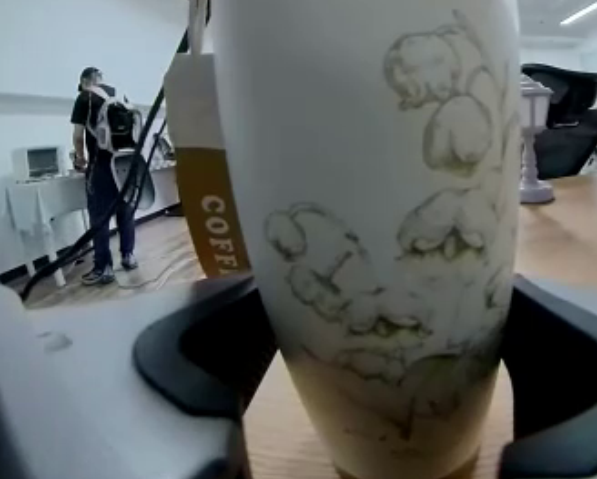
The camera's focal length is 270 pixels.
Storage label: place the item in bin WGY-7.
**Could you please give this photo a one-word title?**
Cup

**Compared with the point at (485, 381), is the spot at (355, 53) closer to the camera?**
yes

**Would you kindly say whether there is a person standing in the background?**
Yes, a person is standing in the background on the left.

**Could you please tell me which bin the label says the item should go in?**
Bin WGY-7

**Quick one: depth of the point at (339, 394) in centimetres?**
Close to 8.7 cm.

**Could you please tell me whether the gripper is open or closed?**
The gripper is open, with its jaws apart on either side of a cup.

